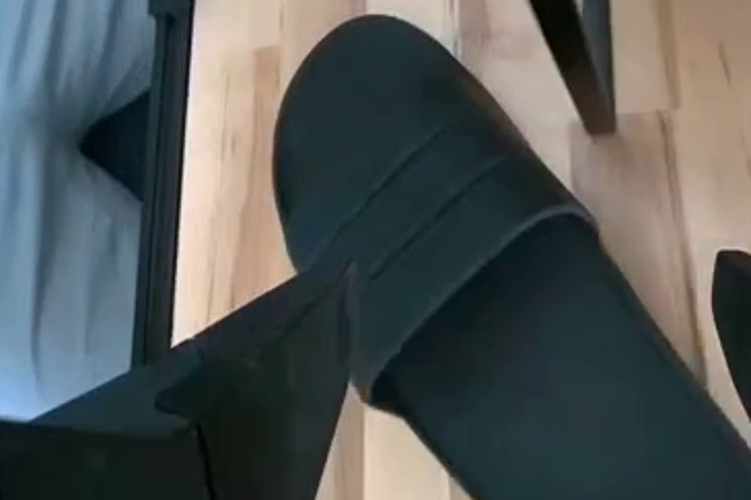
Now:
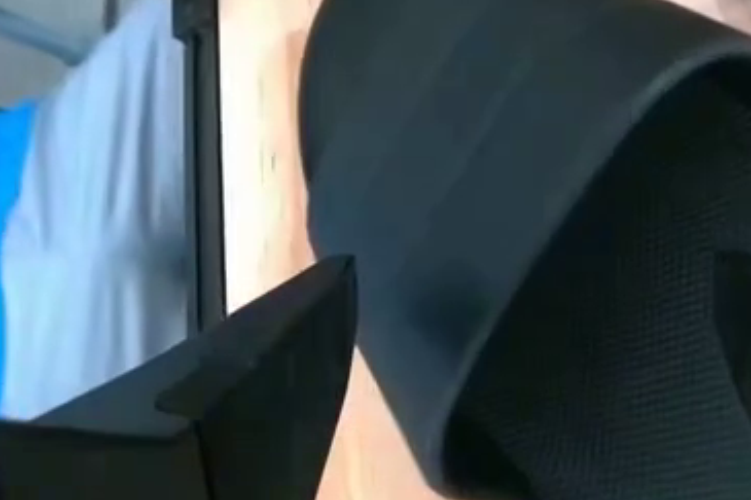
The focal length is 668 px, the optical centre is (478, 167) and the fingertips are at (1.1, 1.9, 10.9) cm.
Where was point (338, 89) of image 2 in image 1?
[310, 153]
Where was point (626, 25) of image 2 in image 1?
[518, 179]
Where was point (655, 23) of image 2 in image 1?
[534, 184]
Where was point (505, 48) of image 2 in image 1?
[446, 165]
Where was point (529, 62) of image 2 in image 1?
[460, 181]
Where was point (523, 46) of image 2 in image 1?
[458, 169]
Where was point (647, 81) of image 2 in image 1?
[521, 221]
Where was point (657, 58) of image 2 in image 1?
[530, 207]
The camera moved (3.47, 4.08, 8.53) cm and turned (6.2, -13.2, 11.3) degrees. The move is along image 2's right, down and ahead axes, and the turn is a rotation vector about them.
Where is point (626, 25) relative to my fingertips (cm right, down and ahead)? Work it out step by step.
Match in image 1: (518, 179)
Lens distortion: small
With the camera's turn undone = (518, 179) rotated by (-6.2, 13.2, -11.3) degrees = (687, 229)
Shift in y = 229 − 25 = 204 px
Pixels from centre = 229 − 167 = 62 px
Depth = (focal length × move down − pixels from centre × move ahead) ÷ shift = (668 × 4.08 − 62 × 8.53) ÷ 204 = (2725.44 − 528.86) ÷ 204 = 2196.58 ÷ 204 = 10.8 cm
Right of the camera = (x − centre x) × depth ÷ focal length = (626 − 478) × 10.8 ÷ 668 = 2.4 cm
Down from the camera = (y − centre y) × depth ÷ focal length = (25 − 167) × 10.8 ÷ 668 = -2.3 cm
From the fingertips = (right, down, depth) − fingertips = (2.4, -2.3, 10.8) − (1.1, 1.9, 10.9) = (1.3, -4.2, -0.1) cm
Is that point where the fingertips would close? no
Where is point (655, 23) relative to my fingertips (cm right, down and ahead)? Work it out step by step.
Match in image 1: (534, 184)
Lens distortion: small
With the camera's turn undone = (534, 184) rotated by (-6.2, 13.2, -11.3) degrees = (705, 231)
Shift in y = 231 − 23 = 208 px
Pixels from centre = 231 − 167 = 64 px
Depth = (focal length × move down − pixels from centre × move ahead) ÷ shift = (668 × 4.08 − 64 × 8.53) ÷ 208 = (2725.44 − 545.92) ÷ 208 = 2179.52 ÷ 208 = 10.5 cm
Right of the camera = (x − centre x) × depth ÷ focal length = (655 − 478) × 10.5 ÷ 668 = 2.8 cm
Down from the camera = (y − centre y) × depth ÷ focal length = (23 − 167) × 10.5 ÷ 668 = -2.3 cm
From the fingertips = (right, down, depth) − fingertips = (2.8, -2.3, 10.5) − (1.1, 1.9, 10.9) = (1.7, -4.2, -0.4) cm
Is that point where the fingertips would close? no
